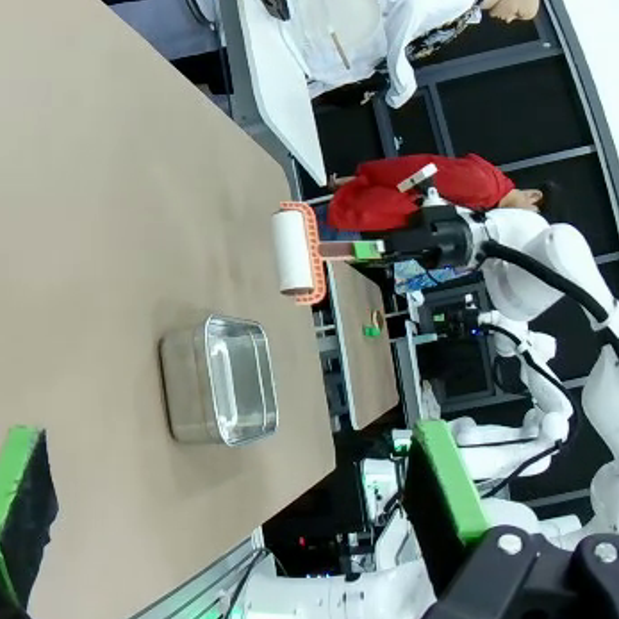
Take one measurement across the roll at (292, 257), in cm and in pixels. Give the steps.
Physical span ≈ 10.2 cm
Edges: (287, 212), (297, 293)
Span in pixels = √((297 - 287)² + (293 - 212)²) = 82 px
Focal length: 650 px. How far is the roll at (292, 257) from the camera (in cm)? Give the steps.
Depth = focal length × physical span / span in pixels = 650 × 10.2 / 82 = 80.9 cm
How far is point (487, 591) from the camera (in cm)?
8.5
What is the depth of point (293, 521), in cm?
201.7
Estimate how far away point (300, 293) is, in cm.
80.6
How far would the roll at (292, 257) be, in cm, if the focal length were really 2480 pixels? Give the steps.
Depth = focal length × physical span / span in pixels = 2480 × 10.2 / 82 = 308.5 cm
